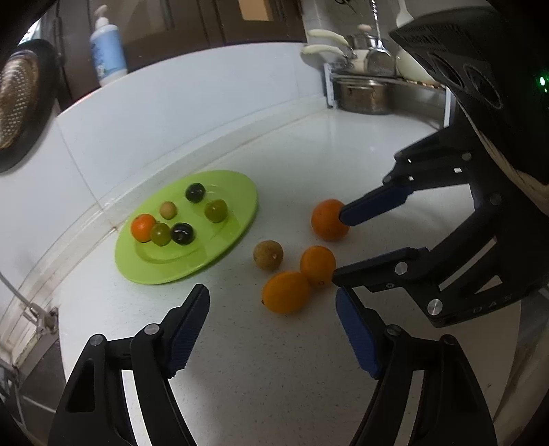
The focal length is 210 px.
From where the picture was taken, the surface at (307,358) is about 13 centimetres away.
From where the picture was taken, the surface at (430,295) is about 7 centimetres away.
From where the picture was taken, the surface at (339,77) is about 51 centimetres away.
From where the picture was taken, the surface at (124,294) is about 21 centimetres away.
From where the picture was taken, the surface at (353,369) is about 12 centimetres away.
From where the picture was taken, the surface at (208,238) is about 24 centimetres away.
